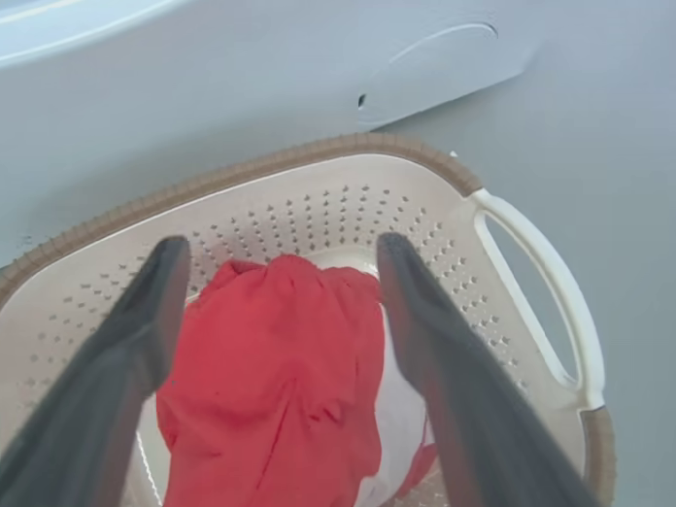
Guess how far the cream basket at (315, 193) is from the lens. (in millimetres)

313 mm.

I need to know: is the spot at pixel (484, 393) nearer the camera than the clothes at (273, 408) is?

yes

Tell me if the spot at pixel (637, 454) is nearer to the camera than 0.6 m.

yes

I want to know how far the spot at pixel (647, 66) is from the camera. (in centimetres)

The camera is 45.9 cm from the spot at pixel (647, 66).

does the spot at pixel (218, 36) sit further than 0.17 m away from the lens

yes

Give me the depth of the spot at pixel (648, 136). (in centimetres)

The camera is 44.0 cm from the spot at pixel (648, 136).

